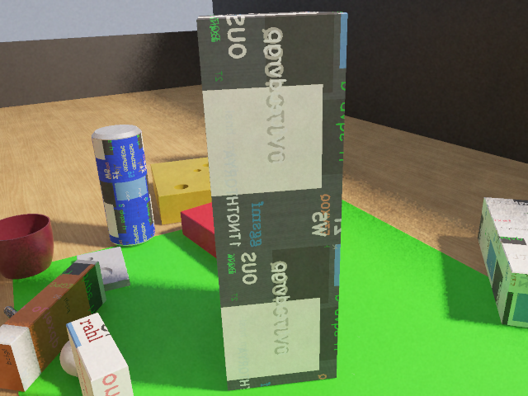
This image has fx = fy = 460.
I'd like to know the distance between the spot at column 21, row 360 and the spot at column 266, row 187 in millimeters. 220 millimeters
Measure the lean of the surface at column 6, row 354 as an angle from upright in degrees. 0°
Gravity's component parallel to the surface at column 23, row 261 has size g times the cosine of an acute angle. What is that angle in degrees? 9°
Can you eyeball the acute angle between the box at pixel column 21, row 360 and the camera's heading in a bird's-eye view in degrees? 13°
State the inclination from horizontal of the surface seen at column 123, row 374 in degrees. 90°
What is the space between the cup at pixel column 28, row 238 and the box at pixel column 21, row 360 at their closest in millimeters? 76 millimeters
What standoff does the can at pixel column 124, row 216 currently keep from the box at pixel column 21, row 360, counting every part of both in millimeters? 99 millimeters
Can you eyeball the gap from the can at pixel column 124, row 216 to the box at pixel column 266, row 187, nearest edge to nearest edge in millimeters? 159 millimeters
